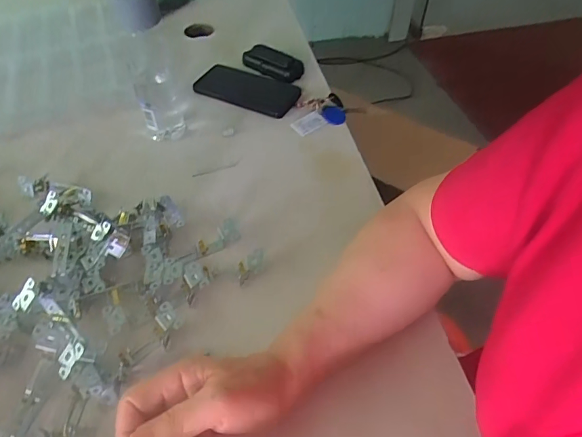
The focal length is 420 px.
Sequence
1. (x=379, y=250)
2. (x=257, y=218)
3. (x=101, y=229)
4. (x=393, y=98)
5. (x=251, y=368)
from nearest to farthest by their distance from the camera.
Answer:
1. (x=251, y=368)
2. (x=379, y=250)
3. (x=101, y=229)
4. (x=257, y=218)
5. (x=393, y=98)

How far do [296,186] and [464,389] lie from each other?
29.9 centimetres

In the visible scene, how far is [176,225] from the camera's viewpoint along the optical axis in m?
0.484

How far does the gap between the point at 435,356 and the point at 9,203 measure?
0.544 metres

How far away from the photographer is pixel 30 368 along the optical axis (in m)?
0.386

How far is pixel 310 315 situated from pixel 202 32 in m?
0.676

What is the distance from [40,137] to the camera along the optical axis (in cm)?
58.3

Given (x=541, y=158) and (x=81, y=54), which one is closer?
(x=541, y=158)

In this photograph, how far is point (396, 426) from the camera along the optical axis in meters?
0.380

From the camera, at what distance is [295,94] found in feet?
2.336

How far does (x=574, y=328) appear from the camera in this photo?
238 mm

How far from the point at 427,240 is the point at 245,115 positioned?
1.128 ft

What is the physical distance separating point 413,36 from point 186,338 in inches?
88.48

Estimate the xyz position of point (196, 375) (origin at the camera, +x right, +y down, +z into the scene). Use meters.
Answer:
(-0.070, 0.116, 0.311)

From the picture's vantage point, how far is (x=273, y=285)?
1.475 feet

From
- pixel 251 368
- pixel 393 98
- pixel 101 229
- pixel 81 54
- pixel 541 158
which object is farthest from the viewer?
pixel 393 98

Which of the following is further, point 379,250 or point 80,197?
point 80,197

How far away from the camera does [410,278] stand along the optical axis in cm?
39.7

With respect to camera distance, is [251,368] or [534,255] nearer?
[534,255]

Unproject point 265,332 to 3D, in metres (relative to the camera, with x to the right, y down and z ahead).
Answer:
(-0.027, 0.115, 0.429)

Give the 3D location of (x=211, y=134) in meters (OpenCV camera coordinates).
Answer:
(-0.118, -0.122, 0.615)

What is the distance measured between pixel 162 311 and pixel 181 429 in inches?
5.77

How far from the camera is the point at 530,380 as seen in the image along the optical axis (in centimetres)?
25.0
